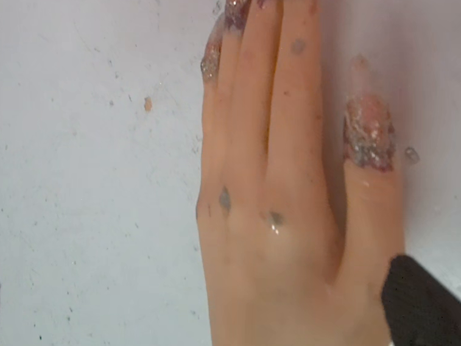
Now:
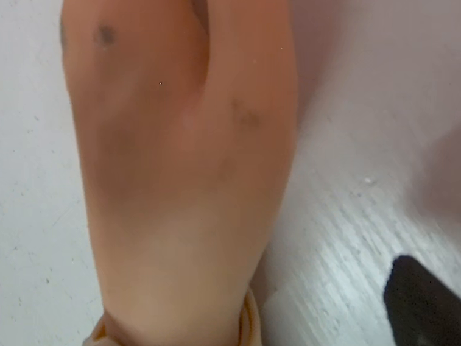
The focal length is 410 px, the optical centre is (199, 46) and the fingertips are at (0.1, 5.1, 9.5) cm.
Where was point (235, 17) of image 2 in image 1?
[367, 223]
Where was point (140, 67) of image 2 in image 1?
[298, 245]
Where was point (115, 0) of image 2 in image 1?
[285, 196]
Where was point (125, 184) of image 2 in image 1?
[274, 324]
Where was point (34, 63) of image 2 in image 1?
[144, 180]
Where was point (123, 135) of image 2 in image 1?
[278, 288]
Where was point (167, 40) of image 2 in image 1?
[312, 226]
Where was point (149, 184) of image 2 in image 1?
[294, 328]
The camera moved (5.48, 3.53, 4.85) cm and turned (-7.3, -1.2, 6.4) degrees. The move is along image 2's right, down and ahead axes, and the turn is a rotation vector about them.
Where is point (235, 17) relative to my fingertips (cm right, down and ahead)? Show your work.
Match in image 1: (367, 223)
Lens distortion: small
Without the rotation = (367, 223) rotated by (7.3, 1.2, -6.4) degrees = (385, 146)
Parallax in x = 385 - 235 = 150 px
Pixels from centre = 385 - 199 = 186 px
Depth = (focal length * move right - pixels from centre * move ahead) / parallax = (410 * 5.48 - 186 * 4.85) / 150 = (2246.8 - 902.1) / 150 = 1344.7 / 150 = 9.0 cm
Right of the camera = (x - centre x) * depth / focal length = (235 - 199) * 9.0 / 410 = 0.8 cm
Down from the camera = (y - centre y) * depth / focal length = (17 - 46) * 9.0 / 410 = -0.6 cm
From the fingertips = (right, down, depth) - fingertips = (0.8, -0.6, 9.0) - (0.1, 5.1, 9.5) = (0.7, -5.7, -0.5) cm
If I closed now, would that point be between the fingertips? no
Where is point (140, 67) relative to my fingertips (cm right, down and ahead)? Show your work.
Match in image 1: (298, 245)
Lens distortion: small
Without the rotation = (298, 245) rotated by (7.3, 1.2, -6.4) degrees = (320, 173)
Parallax in x = 320 - 140 = 180 px
Pixels from centre = 320 - 199 = 121 px
Depth = (focal length * move right - pixels from centre * move ahead) / parallax = (410 * 5.48 - 121 * 4.85) / 180 = (2246.8 - 586.85) / 180 = 1659.95 / 180 = 9.2 cm
Right of the camera = (x - centre x) * depth / focal length = (140 - 199) * 9.2 / 410 = -1.3 cm
Down from the camera = (y - centre y) * depth / focal length = (67 - 46) * 9.2 / 410 = 0.5 cm
From the fingertips = (right, down, depth) - fingertips = (-1.3, 0.5, 9.2) - (0.1, 5.1, 9.5) = (-1.4, -4.6, -0.3) cm
If I closed now, would that point be between the fingertips? no
